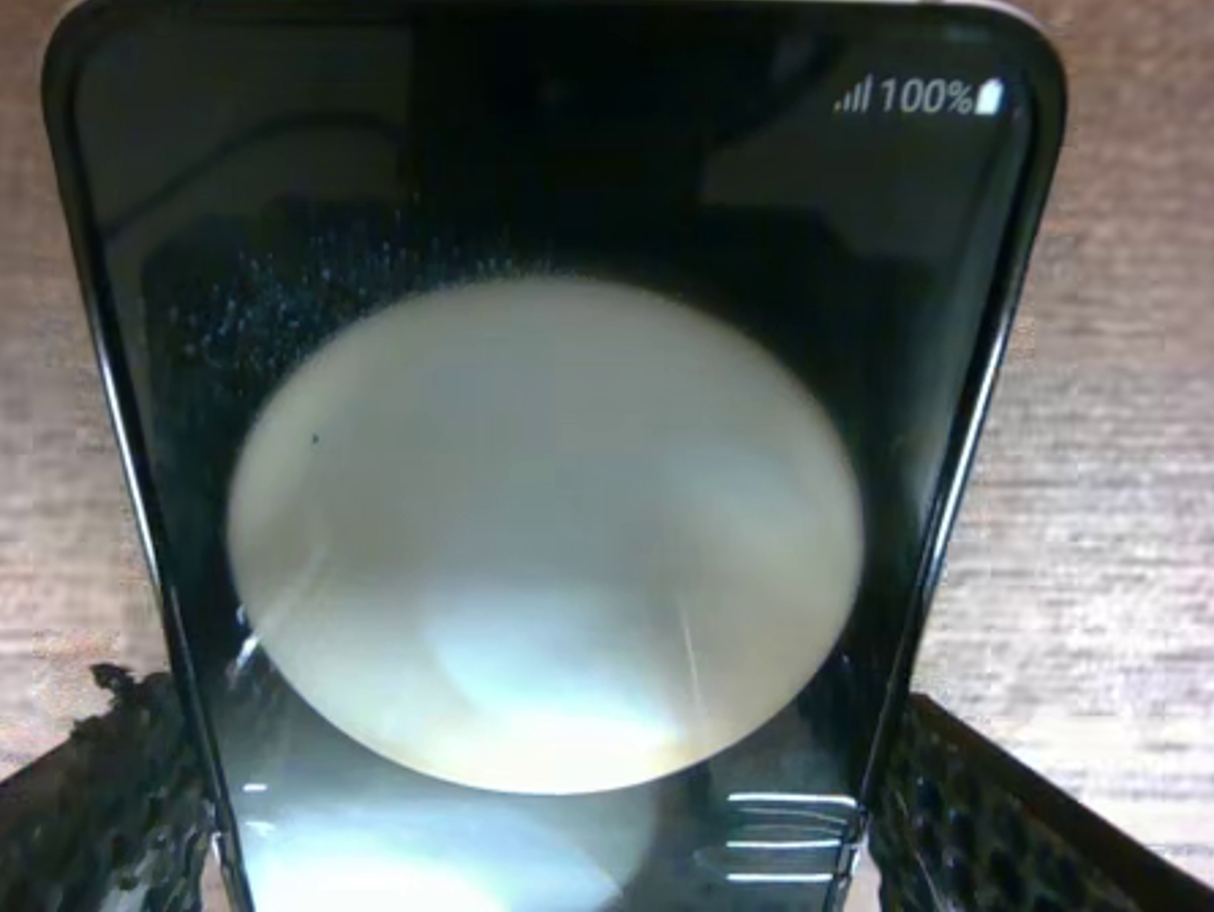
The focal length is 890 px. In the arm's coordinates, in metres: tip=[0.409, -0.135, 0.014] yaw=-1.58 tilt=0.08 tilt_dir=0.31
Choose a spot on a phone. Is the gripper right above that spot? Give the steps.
Phone: at (551, 186)
Where the gripper would land: (547, 735)
Offset right in the image ≈ 0.000 m
Offset up in the image ≈ 0.058 m
Image right, in the arm's axes = (cos(yaw), sin(yaw)) = (cos(-1.58), sin(-1.58)) = (-0.009, -1.000)
Image up, in the arm's axes = (-sin(yaw), cos(yaw)) = (1.000, -0.009)
Move = offset right · image right + offset up · image up = 0.000 · (-0.009, -1.000) + 0.058 · (1.000, -0.009) = (0.058, -0.001) m
New position = tip + move = (0.409, -0.135) + (0.058, -0.001) = (0.467, -0.136) m
Length of the move = √(0.058² + (-0.001)²) = 0.058 m
Lined up (within 0.02 m)? 0.058 ≥ 0.02, so no
